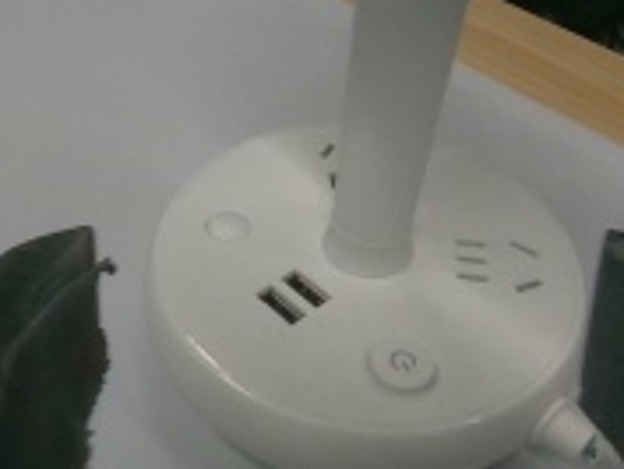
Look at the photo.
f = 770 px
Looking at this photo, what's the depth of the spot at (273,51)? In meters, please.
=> roughly 0.330 m
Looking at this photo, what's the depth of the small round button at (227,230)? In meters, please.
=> roughly 0.206 m
